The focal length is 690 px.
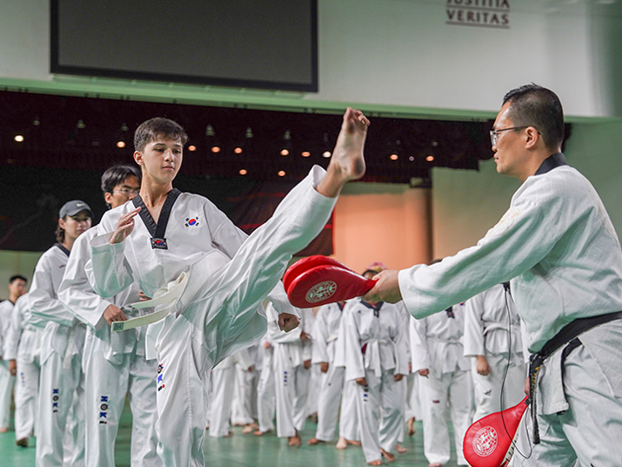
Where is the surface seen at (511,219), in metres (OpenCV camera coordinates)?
(0.58, -0.04, 2.00)

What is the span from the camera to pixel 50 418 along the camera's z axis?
14.2ft

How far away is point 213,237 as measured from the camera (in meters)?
3.19

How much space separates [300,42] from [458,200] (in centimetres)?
644

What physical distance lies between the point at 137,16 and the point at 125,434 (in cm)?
489

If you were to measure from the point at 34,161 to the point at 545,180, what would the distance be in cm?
860

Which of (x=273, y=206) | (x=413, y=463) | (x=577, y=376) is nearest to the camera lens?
(x=577, y=376)

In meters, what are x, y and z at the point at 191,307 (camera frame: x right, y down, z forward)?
(-0.49, 0.30, 2.86)

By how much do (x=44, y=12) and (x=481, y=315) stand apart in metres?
4.79

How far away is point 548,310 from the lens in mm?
2025

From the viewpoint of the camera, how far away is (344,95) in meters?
7.28

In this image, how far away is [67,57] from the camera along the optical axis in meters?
6.18

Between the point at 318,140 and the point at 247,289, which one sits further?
the point at 318,140

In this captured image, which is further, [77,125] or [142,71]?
[77,125]

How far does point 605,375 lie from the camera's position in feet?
6.30

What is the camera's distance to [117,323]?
315 centimetres

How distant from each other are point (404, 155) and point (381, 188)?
4201mm

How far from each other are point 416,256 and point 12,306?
24.4ft

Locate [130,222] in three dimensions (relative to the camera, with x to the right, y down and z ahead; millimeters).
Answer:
(-759, -46, 2929)

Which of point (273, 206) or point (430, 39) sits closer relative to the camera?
point (430, 39)

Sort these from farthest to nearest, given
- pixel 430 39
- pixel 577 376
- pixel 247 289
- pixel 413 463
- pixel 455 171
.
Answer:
pixel 455 171 > pixel 430 39 > pixel 413 463 > pixel 247 289 > pixel 577 376

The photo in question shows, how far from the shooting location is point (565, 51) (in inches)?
312

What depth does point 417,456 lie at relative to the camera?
6.55 meters
